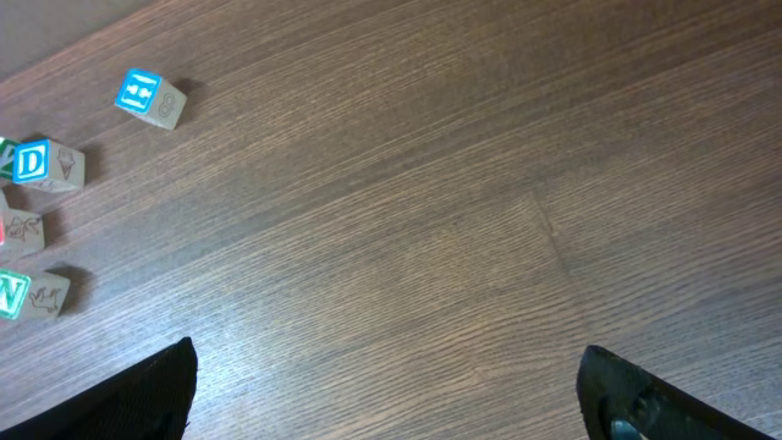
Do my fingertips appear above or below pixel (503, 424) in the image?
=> above
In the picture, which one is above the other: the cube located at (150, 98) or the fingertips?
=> the cube located at (150, 98)
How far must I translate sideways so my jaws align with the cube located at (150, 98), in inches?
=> left by 6.8 inches
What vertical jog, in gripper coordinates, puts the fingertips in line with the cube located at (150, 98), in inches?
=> up by 1.3 inches
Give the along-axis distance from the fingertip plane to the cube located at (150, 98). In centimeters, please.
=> roughly 22.3 centimeters
